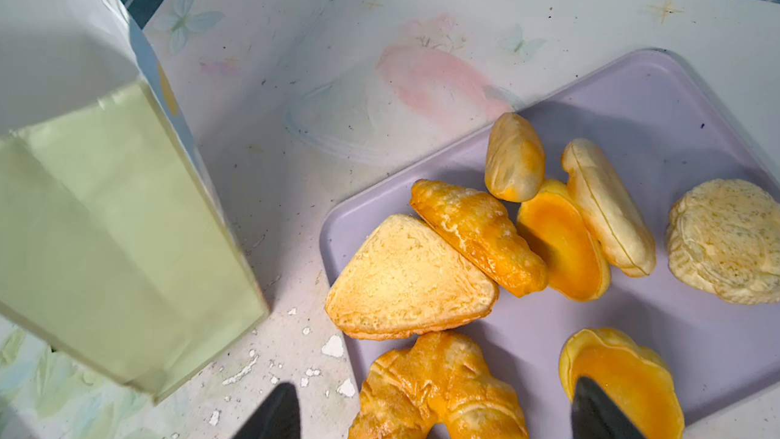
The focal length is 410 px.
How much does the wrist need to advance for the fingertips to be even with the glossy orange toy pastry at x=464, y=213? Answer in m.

0.209 m

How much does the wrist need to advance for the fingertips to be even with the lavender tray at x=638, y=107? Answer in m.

0.311 m

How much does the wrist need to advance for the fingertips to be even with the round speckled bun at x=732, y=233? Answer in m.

0.176 m

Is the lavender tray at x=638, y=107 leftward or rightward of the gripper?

right

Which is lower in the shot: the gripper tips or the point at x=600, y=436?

the point at x=600, y=436

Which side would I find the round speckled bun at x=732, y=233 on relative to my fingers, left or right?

right

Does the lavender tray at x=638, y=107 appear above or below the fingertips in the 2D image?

above

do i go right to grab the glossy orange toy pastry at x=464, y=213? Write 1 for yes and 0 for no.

1

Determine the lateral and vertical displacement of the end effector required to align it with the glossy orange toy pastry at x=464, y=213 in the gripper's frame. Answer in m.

0.032 m right, then 0.088 m down

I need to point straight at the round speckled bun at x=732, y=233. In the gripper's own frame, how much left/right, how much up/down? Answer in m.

0.218 m right, then 0.083 m down

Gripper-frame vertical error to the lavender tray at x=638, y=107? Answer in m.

0.042 m down

